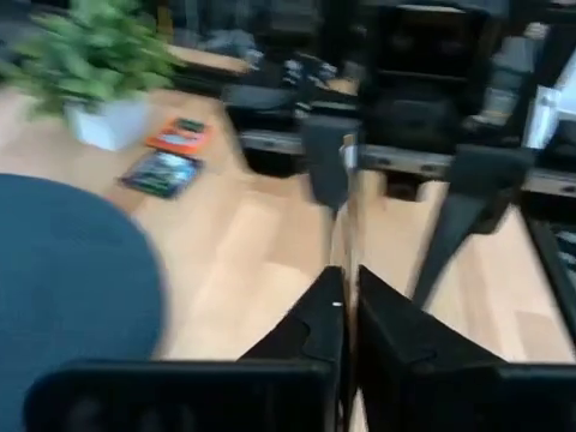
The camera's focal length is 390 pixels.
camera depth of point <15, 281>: 32 cm
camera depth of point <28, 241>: 35 cm
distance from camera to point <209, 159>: 48 cm
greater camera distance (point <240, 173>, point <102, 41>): Point <240, 173>
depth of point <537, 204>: 19 cm
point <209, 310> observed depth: 32 cm
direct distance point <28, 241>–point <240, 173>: 22 cm
